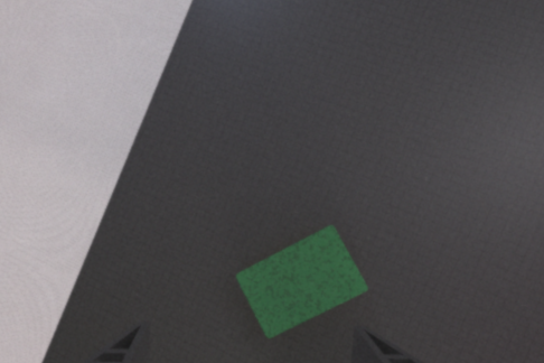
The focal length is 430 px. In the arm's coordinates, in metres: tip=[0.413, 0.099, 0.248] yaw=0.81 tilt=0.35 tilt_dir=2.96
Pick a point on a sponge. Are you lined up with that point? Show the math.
Sponge: at (301, 281)
Going straight down, the gripper lands at: (289, 284)
Offset right in the picture: about 0.013 m
Offset up in the picture: about 0.003 m
Picture right, in the arm's axes = (cos(yaw), sin(yaw)) = (cos(0.81), sin(0.81)) = (0.689, 0.724)
Picture up, in the arm's axes = (-sin(yaw), cos(yaw)) = (-0.724, 0.689)
Move = offset right * picture right + offset up * picture up = 0.013 * (0.689, 0.724) + 0.003 * (-0.724, 0.689) = (0.007, 0.011) m
Target = tip + move = (0.413, 0.099) + (0.007, 0.011) = (0.420, 0.110) m
Length of the move = sqrt(0.007^2 + 0.011^2) = 0.013 m
Lined up (within 0.02 m)? 0.013 < 0.02, so yes
